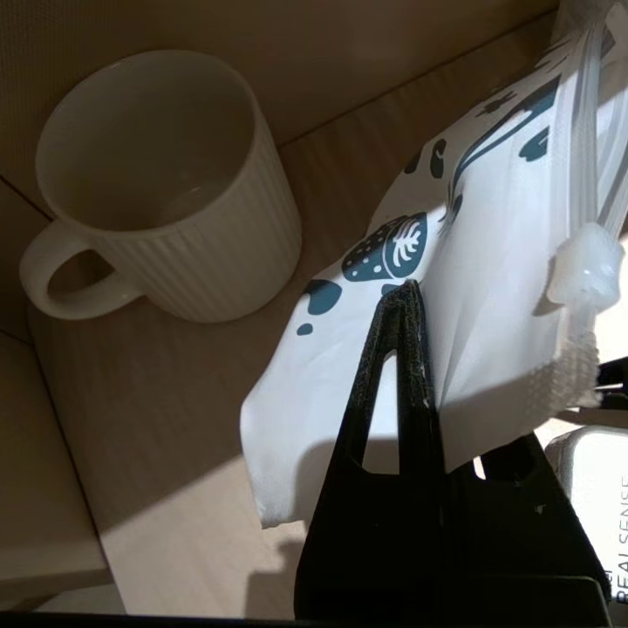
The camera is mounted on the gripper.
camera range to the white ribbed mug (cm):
28.9
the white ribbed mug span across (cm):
10.1
